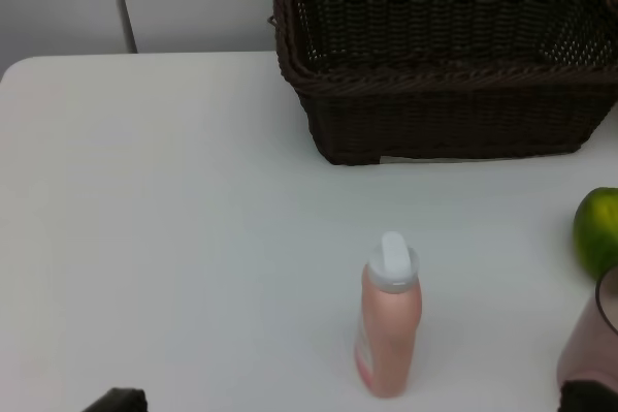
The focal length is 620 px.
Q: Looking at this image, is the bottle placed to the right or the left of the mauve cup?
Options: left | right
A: left
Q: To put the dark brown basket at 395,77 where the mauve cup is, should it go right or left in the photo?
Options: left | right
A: right
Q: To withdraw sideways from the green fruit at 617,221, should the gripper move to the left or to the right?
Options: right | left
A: left
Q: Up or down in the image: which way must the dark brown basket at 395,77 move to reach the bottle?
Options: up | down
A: down
